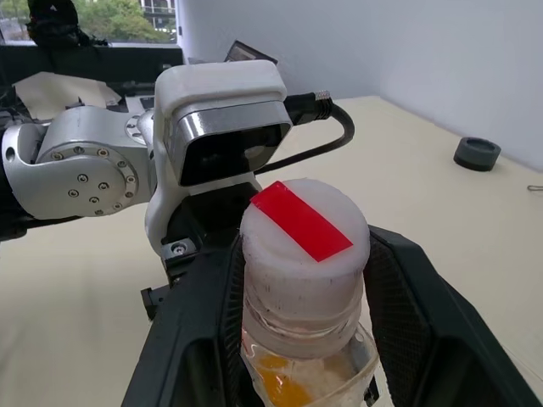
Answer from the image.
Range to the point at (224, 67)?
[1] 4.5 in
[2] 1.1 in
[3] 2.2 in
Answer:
[1] 4.5 in
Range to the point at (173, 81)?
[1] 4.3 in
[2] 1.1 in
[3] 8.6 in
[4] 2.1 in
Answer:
[1] 4.3 in
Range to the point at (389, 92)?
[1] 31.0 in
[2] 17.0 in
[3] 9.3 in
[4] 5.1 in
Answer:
[1] 31.0 in
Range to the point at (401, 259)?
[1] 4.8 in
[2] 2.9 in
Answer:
[2] 2.9 in
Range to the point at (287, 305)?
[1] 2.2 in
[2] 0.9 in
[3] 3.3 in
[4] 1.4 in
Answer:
[3] 3.3 in
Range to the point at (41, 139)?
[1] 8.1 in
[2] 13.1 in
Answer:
[1] 8.1 in
